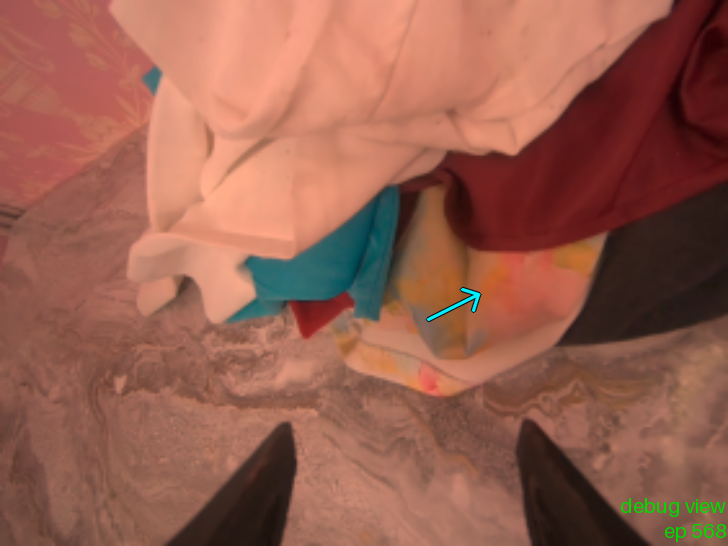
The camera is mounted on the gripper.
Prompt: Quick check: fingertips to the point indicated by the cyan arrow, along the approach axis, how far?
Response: about 5.7 centimeters

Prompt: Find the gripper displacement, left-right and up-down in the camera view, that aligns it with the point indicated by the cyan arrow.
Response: right: 3.5 centimeters / up: 1.0 centimeters

